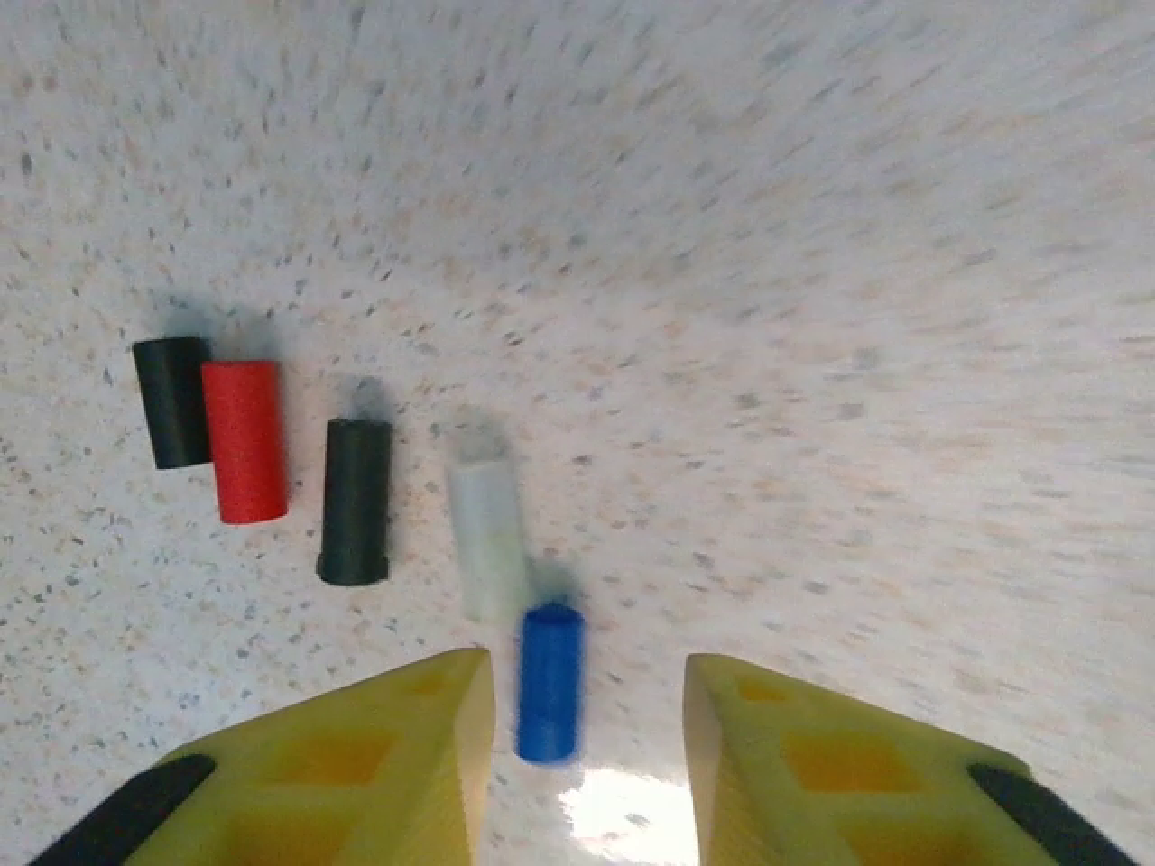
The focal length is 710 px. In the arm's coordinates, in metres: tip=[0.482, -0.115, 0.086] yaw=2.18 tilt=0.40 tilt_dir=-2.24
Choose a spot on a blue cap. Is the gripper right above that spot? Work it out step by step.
Blue cap: pixel (551, 630)
Spot straight below the gripper: (627, 552)
Error right in the picture ≈ -0.017 m
Error up in the picture ≈ -0.015 m
Picture right, in the arm's axes = (cos(yaw), sin(yaw)) = (cos(2.18), sin(2.18)) = (-0.572, 0.820)
Picture up, in the arm's axes = (-sin(yaw), cos(yaw)) = (-0.820, -0.572)
Move = error right * picture right + error up * picture up = -0.017 * (-0.572, 0.820) + (-0.015) * (-0.820, -0.572) = (0.022, -0.005) m
Target = tip + move = (0.482, -0.115) + (0.022, -0.005) = (0.504, -0.120) m
Distance to move = sqrt(0.022^2 + (-0.005)^2) = 0.023 m
Lined up (within 0.02 m)? 0.023 >= 0.02, so no
